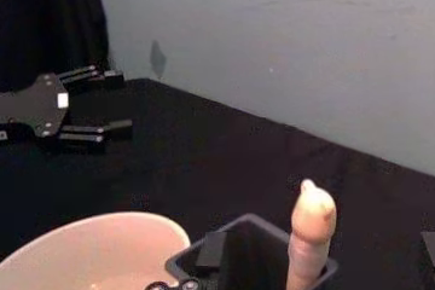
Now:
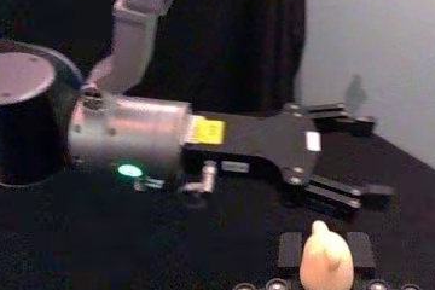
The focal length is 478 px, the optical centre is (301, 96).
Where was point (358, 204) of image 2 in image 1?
[101, 139]
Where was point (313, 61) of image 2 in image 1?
[116, 35]
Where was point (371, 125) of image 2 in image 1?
[121, 77]
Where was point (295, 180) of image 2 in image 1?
[45, 133]
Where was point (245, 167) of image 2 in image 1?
[4, 134]
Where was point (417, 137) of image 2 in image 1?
[210, 82]
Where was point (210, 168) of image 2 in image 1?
out of view
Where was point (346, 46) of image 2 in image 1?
[138, 15]
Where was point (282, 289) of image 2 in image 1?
on the gripper
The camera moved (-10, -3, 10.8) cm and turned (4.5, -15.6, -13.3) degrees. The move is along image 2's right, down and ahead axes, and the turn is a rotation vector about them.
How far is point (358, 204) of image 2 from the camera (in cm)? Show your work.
Same point in image 1: (101, 139)
Lens distortion: small
Without the rotation = (101, 139) rotated by (-4.5, 15.6, 13.3) degrees = (231, 143)
Parallax in x = 231 - 358 = -127 px
Pixels from centre = 231 - 301 = -70 px
Depth = (focal length * move right - pixels from centre * move ahead) / parallax = (478 * (-10) - (-70) * 10.8) / (-127) = (-4780 - (-756)) / (-127) = -4024 / (-127) = 31.7 cm
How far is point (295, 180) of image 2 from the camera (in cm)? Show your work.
Same point in image 1: (45, 133)
Lens distortion: small
Without the rotation = (45, 133) rotated by (-4.5, 15.6, 13.3) degrees = (187, 125)
Parallax in x = 187 - 295 = -108 px
Pixels from centre = 187 - 301 = -114 px
Depth = (focal length * move right - pixels from centre * move ahead) / parallax = (478 * (-10) - (-114) * 10.8) / (-108) = (-4780 - (-1231.2)) / (-108) = -3548.8 / (-108) = 32.9 cm
